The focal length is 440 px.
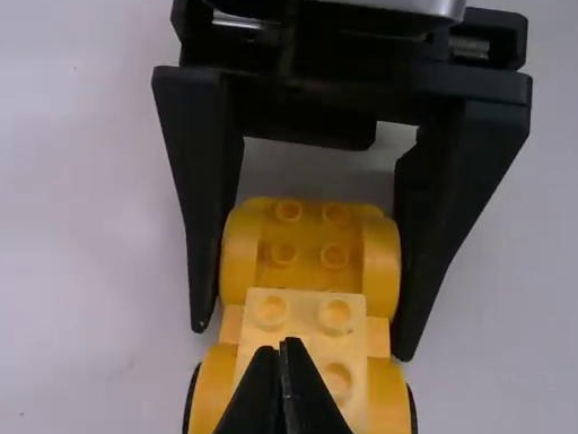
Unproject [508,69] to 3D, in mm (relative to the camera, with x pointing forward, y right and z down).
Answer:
(124, 62, -42)

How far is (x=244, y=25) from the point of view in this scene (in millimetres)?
115

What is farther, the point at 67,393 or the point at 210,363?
the point at 67,393

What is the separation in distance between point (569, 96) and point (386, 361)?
0.580 feet

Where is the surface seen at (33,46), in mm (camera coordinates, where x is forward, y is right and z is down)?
(233, -140, -93)

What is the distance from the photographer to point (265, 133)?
0.153m

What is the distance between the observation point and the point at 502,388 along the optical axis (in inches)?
5.75

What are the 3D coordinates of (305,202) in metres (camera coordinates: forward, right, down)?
(0.149, 0.005, -0.005)

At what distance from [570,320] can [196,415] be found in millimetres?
133

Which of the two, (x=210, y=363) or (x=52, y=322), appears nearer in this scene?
(x=210, y=363)

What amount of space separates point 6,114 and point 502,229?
230 millimetres

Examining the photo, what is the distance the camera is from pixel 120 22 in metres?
0.246

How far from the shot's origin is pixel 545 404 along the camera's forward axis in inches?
5.66

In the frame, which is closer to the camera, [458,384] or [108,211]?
[458,384]

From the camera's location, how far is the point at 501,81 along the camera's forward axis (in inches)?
4.36

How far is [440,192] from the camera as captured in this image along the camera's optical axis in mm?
119

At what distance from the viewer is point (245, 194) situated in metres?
0.185

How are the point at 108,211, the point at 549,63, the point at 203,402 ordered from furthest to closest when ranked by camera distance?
the point at 549,63 > the point at 108,211 > the point at 203,402

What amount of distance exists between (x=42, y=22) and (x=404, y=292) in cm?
24.9

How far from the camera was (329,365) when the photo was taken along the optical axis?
0.110m

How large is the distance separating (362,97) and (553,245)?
111 mm

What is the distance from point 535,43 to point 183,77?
0.217 meters

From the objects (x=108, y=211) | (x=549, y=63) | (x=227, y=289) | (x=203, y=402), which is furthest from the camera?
(x=549, y=63)
